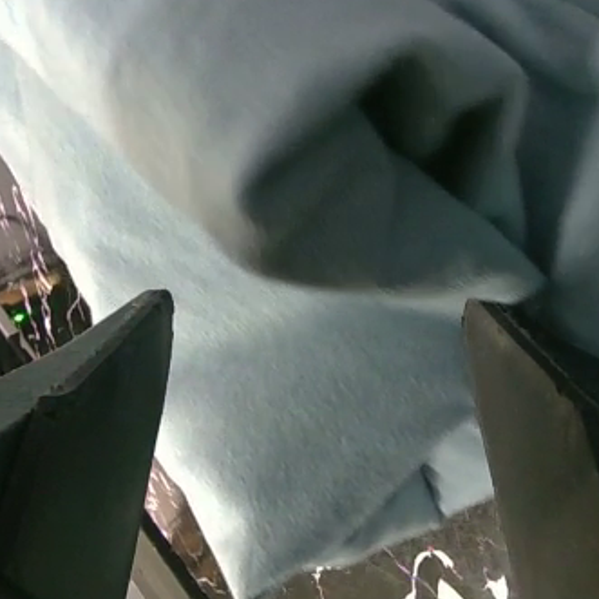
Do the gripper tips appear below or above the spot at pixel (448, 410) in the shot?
above
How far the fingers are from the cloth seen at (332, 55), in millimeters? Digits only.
64
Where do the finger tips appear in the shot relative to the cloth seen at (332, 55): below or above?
below
